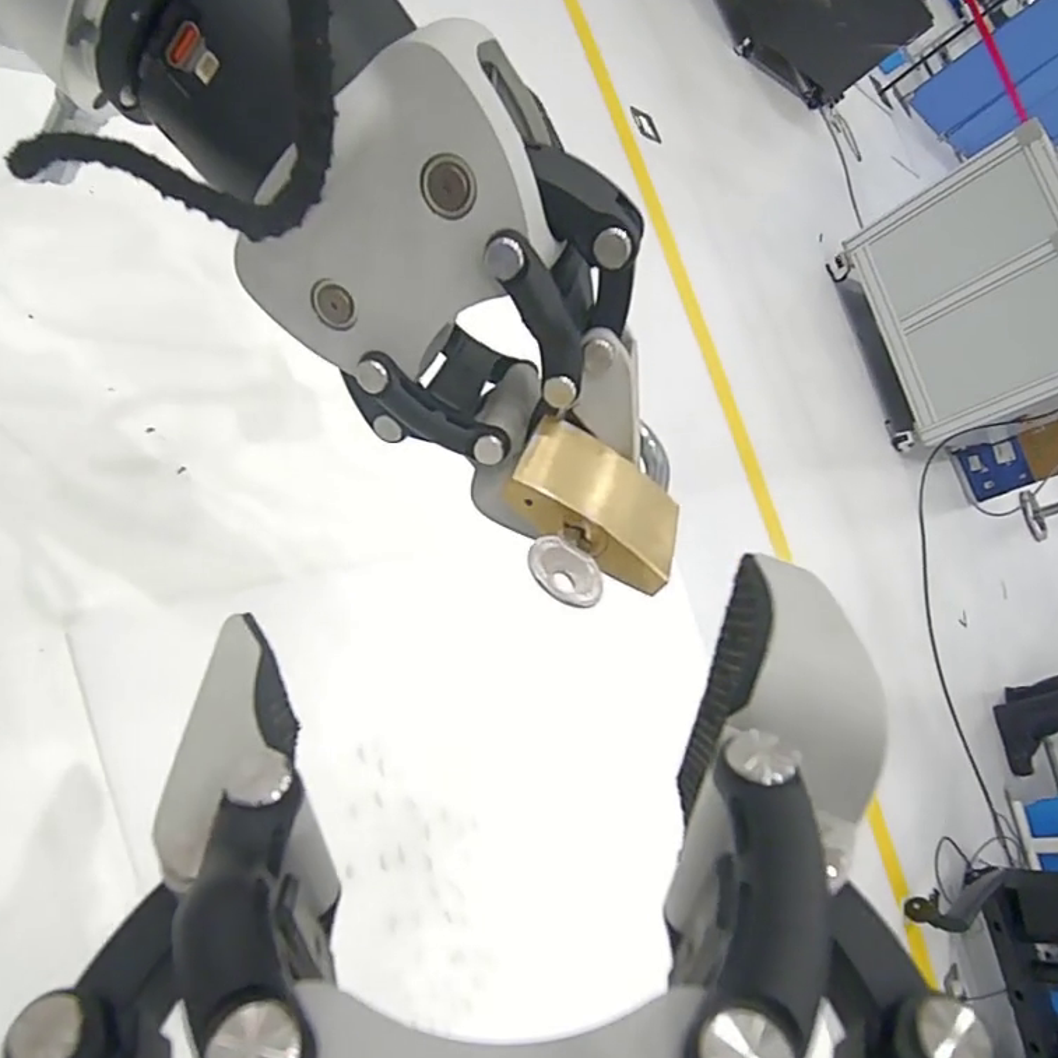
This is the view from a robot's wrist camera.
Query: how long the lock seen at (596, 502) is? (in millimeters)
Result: 44mm
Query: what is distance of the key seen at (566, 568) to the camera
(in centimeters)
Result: 15.5cm
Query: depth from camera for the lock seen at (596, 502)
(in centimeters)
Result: 15.7cm
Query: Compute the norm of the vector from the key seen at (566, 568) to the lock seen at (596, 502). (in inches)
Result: 0.7in
